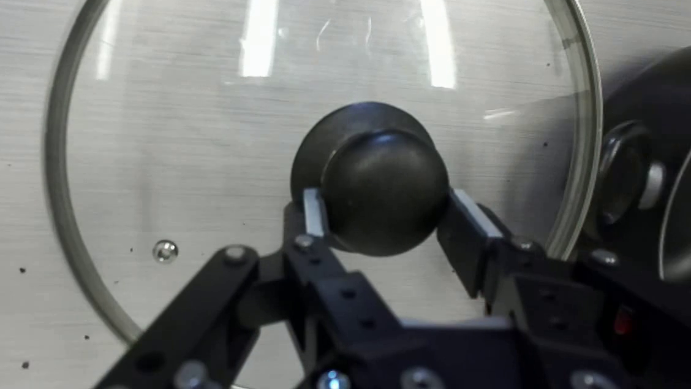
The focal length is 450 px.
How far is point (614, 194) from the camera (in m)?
0.31
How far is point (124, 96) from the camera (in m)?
0.33
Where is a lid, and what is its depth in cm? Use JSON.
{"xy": [232, 40], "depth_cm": 33.1}
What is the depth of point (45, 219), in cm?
33.4
